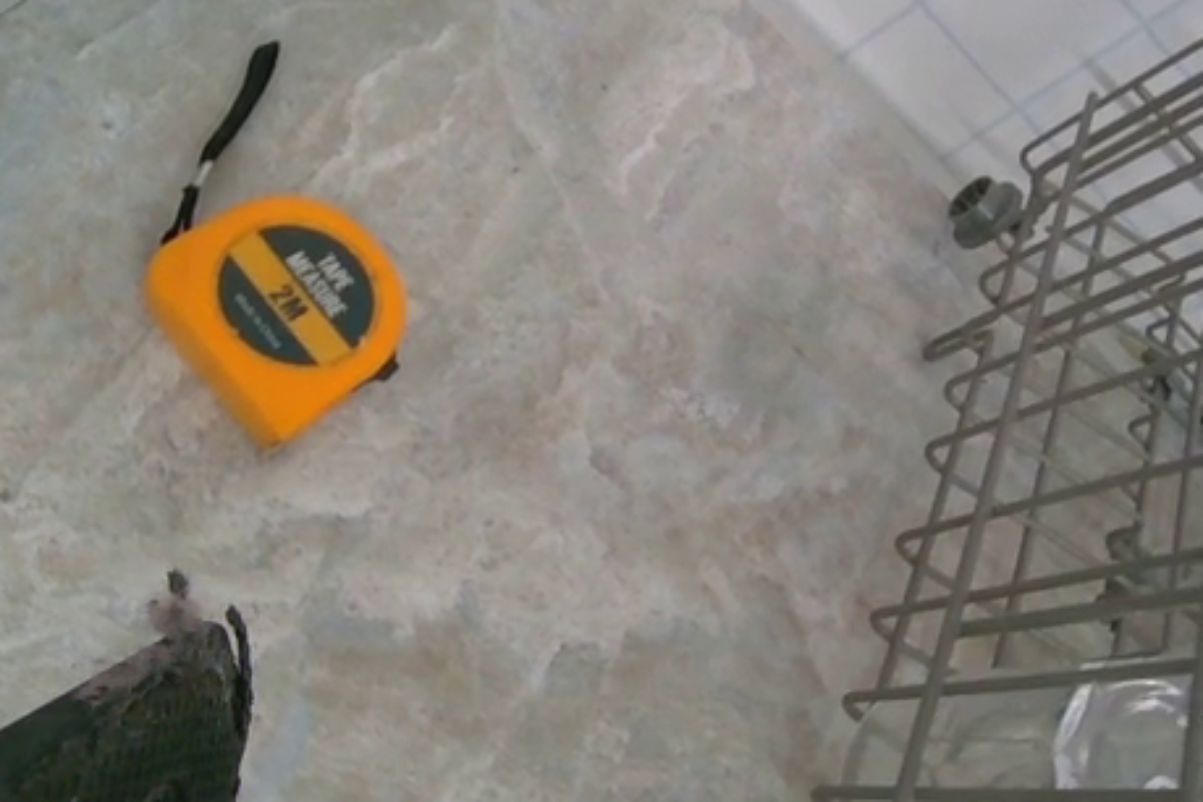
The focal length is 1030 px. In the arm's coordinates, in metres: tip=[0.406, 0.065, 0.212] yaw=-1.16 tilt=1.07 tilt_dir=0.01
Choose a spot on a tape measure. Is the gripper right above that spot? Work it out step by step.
Tape measure: at (281, 297)
Going straight down, the gripper lands at: (241, 769)
Offset right in the image ≈ -0.016 m, ignoring height (the point only appears right of the landing spot because of the viewpoint)
Offset up in the image ≈ 0.115 m
Image right, in the arm's axes = (cos(yaw), sin(yaw)) = (cos(-1.16), sin(-1.16)) = (0.399, -0.917)
Image up, in the arm's axes = (-sin(yaw), cos(yaw)) = (0.917, 0.399)
Move = offset right * image right + offset up * image up = -0.016 * (0.399, -0.917) + 0.115 * (0.917, 0.399) = (0.099, 0.061) m
Target = tip + move = (0.406, 0.065) + (0.099, 0.061) = (0.505, 0.126) m
Length of the move = sqrt(0.099^2 + 0.061^2) = 0.116 m
Lined up (within 0.02 m)? 0.116 >= 0.02, so no
